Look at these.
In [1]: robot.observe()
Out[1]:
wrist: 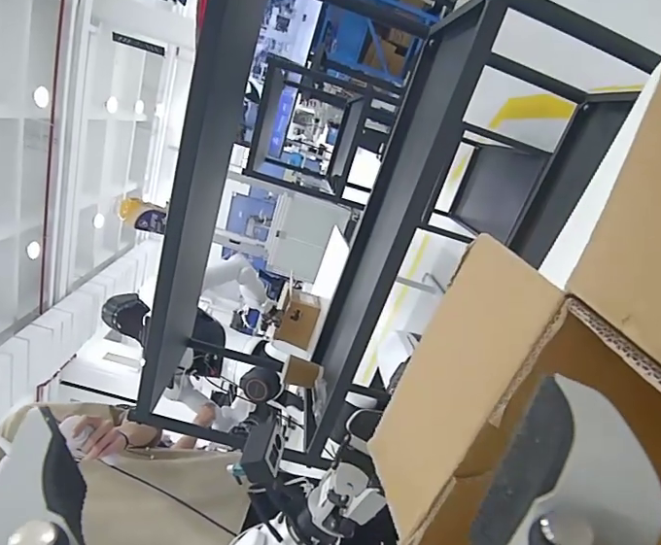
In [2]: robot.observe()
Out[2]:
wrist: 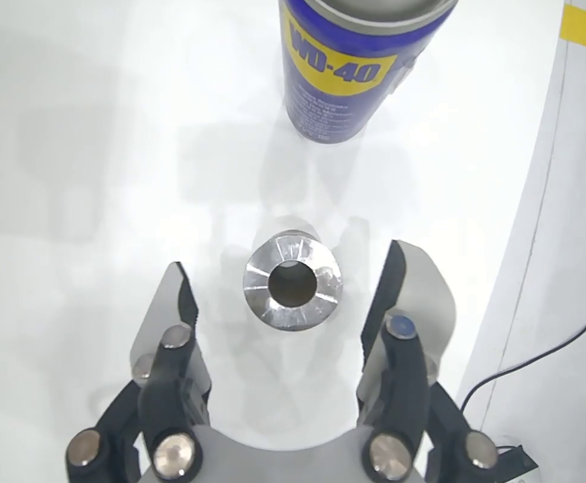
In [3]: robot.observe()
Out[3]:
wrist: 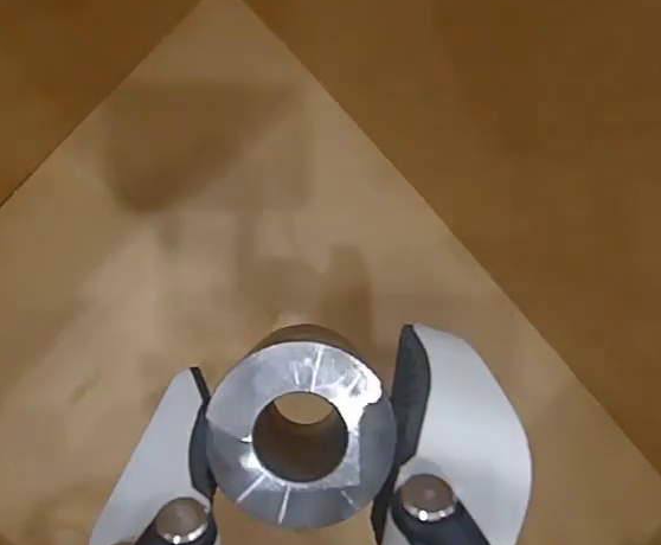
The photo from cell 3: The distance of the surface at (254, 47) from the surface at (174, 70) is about 3 cm.
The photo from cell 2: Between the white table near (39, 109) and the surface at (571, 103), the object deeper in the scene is the surface at (571, 103).
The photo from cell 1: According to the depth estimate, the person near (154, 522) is 79 cm from the camera.
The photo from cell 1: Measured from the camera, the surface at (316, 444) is 81 cm away.
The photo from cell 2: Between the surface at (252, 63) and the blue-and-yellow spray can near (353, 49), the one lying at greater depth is the surface at (252, 63).
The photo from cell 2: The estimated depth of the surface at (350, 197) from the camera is 15 cm.
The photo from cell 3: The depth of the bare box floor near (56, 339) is 20 cm.
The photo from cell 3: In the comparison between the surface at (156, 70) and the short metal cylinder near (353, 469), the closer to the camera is the short metal cylinder near (353, 469).
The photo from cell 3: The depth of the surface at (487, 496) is 9 cm.
